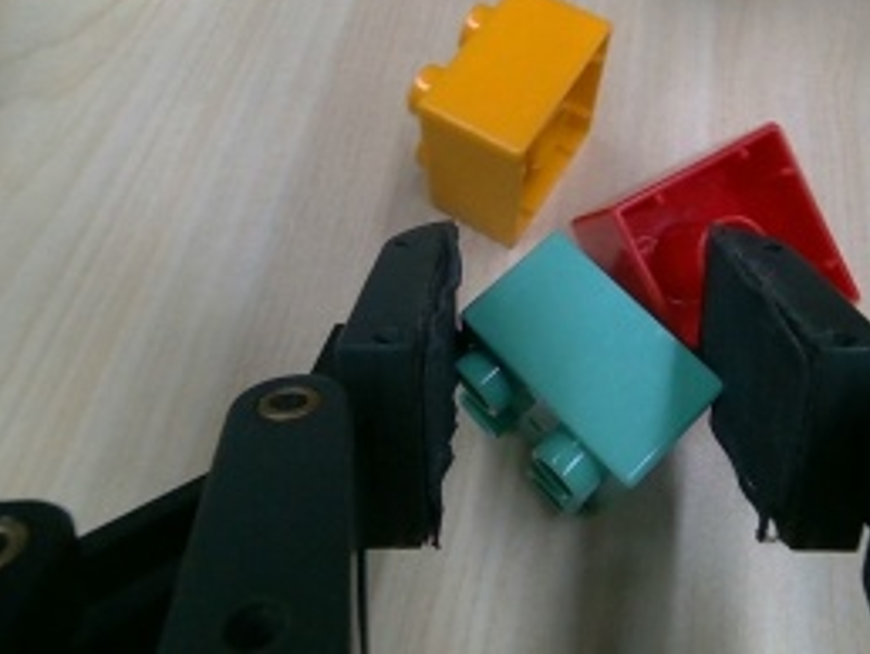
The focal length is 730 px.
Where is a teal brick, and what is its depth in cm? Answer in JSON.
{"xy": [588, 365], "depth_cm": 8.8}
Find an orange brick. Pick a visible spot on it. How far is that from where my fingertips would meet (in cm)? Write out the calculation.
Where the fingertips would meet: pixel (580, 297), depth ≈ 11.4 cm
Orange brick: pixel (514, 102), depth ≈ 11.6 cm
Ahead = object depth - fingertip depth = 11.6 - 11.4 = 0.2 cm
Right of the fingertips ≈ -1.0 cm
Down from the fingertips ≈ -3.1 cm
Distance = sqrt(ahead^2 + right^2 + down^2) = sqrt(0.2^2 + (-1.0)^2 + (-3.1)^2) = 3.3 cm
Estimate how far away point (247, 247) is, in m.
0.138
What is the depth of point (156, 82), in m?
0.154
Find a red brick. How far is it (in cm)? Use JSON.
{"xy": [723, 203], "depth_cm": 11.2}
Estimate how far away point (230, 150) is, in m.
0.147
